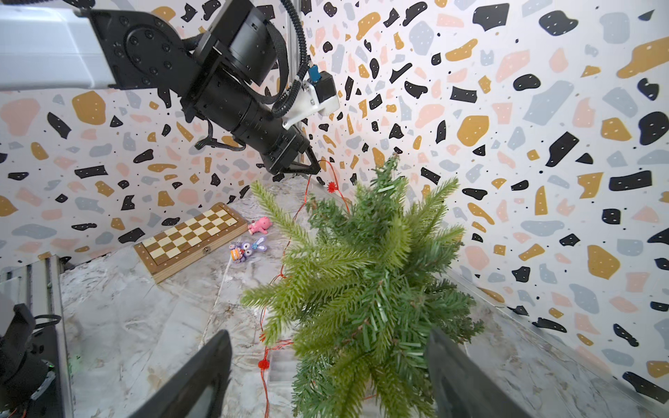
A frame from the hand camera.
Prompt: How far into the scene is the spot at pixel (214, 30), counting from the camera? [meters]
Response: 0.240

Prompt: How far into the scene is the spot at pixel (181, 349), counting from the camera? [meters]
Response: 0.437

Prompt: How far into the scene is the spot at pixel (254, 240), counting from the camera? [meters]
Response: 0.659

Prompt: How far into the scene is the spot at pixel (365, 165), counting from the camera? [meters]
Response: 0.746

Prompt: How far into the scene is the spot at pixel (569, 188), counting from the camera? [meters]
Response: 0.429

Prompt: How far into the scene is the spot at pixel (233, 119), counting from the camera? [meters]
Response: 0.284

